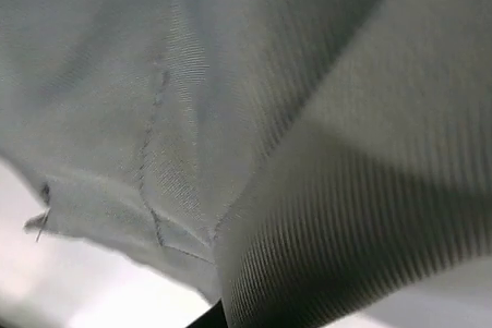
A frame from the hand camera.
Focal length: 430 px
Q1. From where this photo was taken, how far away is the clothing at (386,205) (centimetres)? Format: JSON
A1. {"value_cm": 8.6}

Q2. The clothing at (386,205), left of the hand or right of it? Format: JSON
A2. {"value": "right"}

